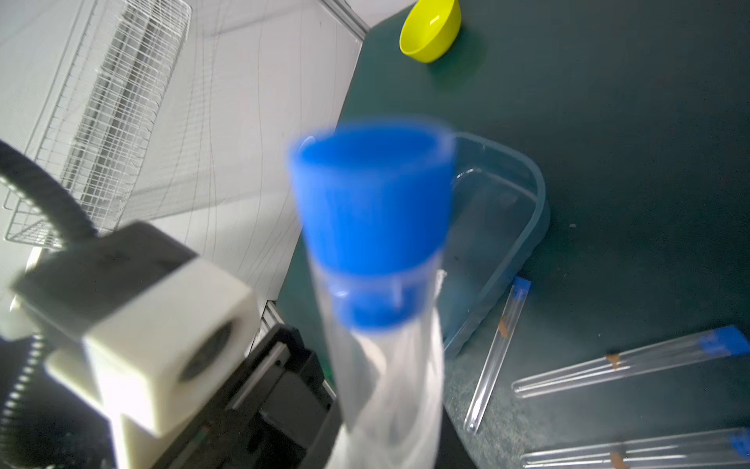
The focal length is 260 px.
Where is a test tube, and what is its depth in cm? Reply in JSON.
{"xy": [516, 297], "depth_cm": 27.4}
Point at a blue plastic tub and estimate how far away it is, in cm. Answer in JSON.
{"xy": [501, 207], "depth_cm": 31.0}
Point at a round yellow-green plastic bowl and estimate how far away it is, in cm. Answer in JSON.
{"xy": [425, 46], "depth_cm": 43.5}
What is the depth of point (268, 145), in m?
0.621
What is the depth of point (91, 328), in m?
0.061
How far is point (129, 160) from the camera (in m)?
0.473
